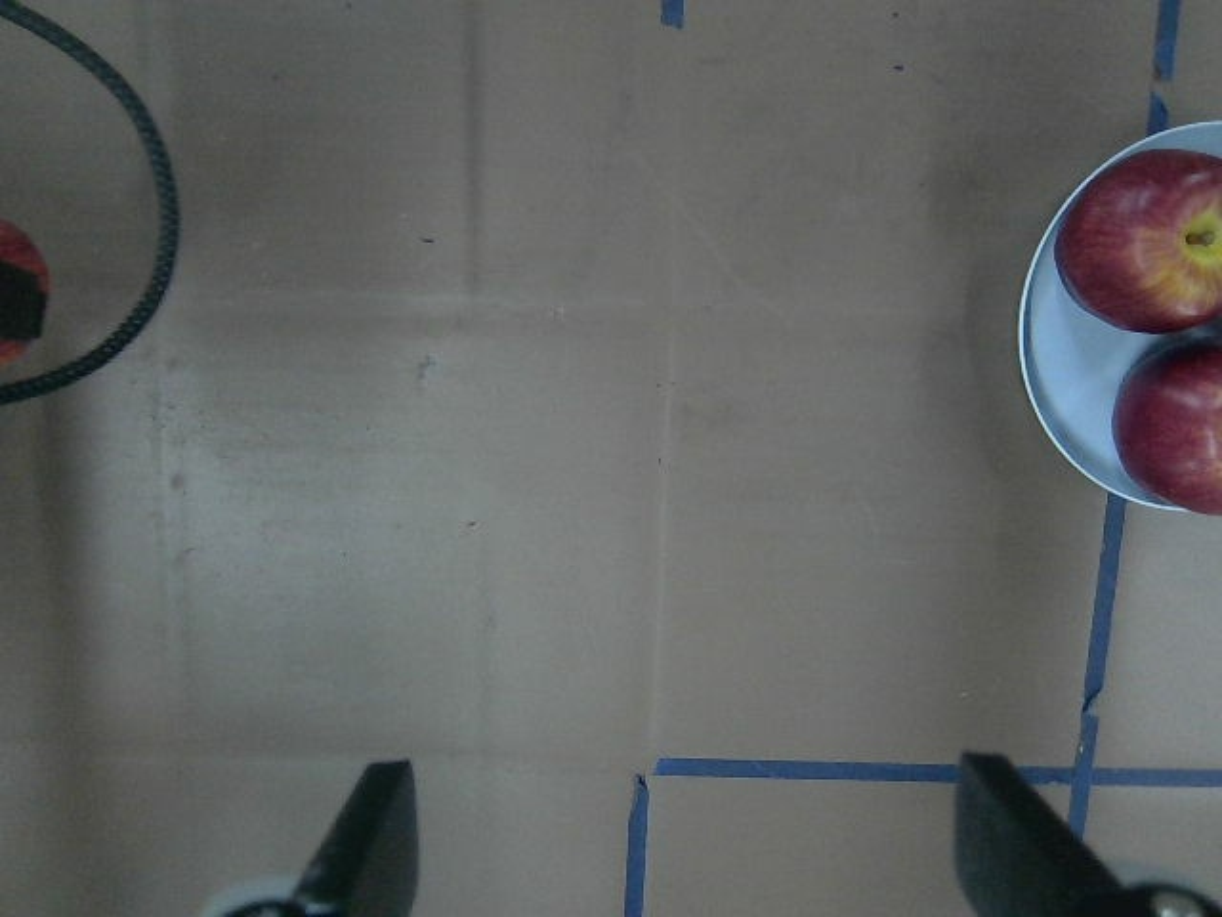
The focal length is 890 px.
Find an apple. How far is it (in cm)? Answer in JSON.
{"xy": [1138, 239], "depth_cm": 35.8}
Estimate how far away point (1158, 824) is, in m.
0.48
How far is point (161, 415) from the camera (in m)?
0.44
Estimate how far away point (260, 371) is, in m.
0.43
